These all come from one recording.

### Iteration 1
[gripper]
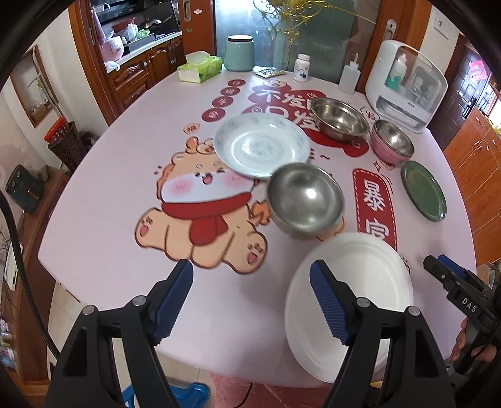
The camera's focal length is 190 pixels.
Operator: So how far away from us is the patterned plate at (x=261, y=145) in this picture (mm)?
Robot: ~359 mm

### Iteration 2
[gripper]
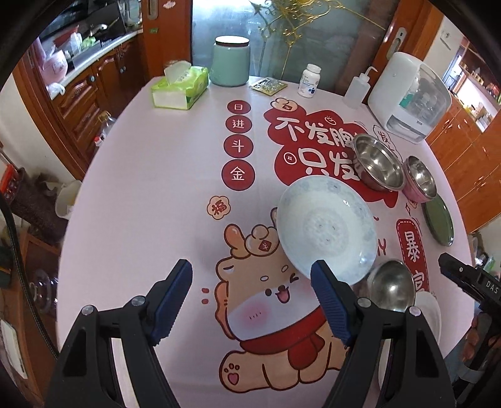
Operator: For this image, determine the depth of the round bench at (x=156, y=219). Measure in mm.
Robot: ~265 mm
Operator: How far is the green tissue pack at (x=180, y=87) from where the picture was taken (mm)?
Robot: ~335 mm
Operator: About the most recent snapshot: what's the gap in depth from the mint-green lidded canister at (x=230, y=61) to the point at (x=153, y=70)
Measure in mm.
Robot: ~80 mm

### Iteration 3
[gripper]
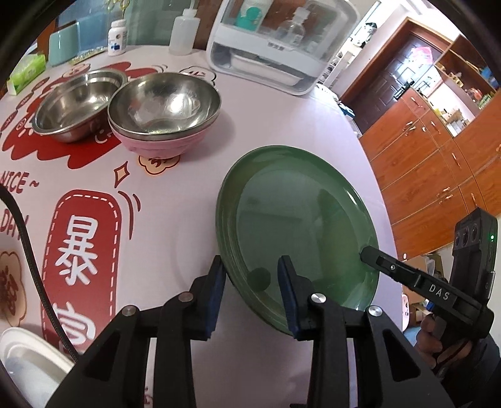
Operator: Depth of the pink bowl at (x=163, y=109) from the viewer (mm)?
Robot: ~184 mm
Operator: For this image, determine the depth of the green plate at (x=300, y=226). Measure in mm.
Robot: ~174 mm
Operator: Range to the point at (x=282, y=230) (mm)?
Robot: ~164 mm
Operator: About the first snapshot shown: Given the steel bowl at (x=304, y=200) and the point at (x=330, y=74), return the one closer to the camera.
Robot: The steel bowl at (x=304, y=200)
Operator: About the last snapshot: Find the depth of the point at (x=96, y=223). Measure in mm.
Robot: ~147 mm
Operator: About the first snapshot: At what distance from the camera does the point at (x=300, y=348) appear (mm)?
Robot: ~188 mm
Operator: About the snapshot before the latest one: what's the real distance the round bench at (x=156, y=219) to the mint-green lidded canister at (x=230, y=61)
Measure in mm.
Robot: ~419 mm
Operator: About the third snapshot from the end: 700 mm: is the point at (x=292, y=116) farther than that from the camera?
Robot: No
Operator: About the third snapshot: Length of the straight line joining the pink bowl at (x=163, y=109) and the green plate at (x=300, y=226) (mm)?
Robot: ~198 mm
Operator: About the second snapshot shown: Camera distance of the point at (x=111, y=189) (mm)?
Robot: ~276 mm
